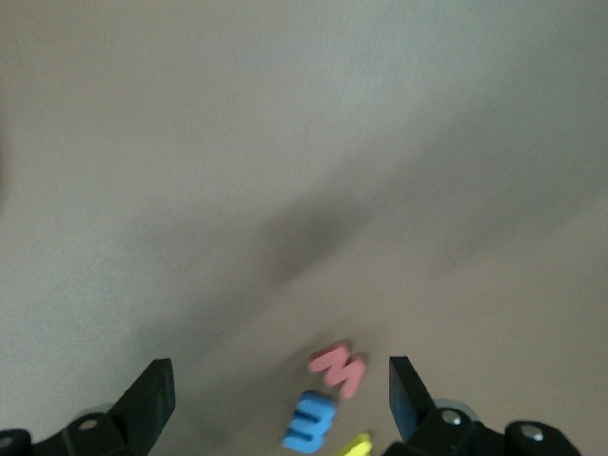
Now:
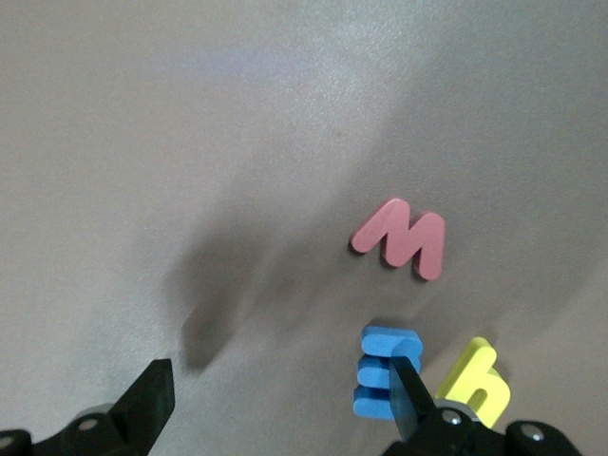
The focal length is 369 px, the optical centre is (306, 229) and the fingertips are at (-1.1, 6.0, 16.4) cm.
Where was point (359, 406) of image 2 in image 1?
[287, 441]
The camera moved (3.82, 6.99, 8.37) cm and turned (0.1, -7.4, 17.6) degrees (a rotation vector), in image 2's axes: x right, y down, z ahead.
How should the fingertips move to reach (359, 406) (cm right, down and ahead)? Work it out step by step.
In image 1: (287, 441)
Lens distortion: small
Corrected for the turn = (287, 441) rotated by (-0.1, 7.4, -17.6) degrees = (400, 433)
Parallax in x = 400 - 359 = 41 px
Pixels from centre = 400 - 306 = 94 px
Depth = (focal length × move right - pixels from centre × move ahead) / parallax = (369 × 3.82 - 94 × 8.37) / 41 = (1409.58 - 786.78) / 41 = 622.8 / 41 = 15.2 cm
Right of the camera = (x - centre x) × depth / focal length = (359 - 306) × 15.2 / 369 = 2.2 cm
Down from the camera = (y - centre y) × depth / focal length = (406 - 229) × 15.2 / 369 = 7.3 cm
From the fingertips = (right, down, depth) - fingertips = (2.2, 7.3, 15.2) - (-1.1, 6.0, 16.4) = (3.3, 1.3, -1.2) cm
Would the fingertips close on that exact spot? maybe
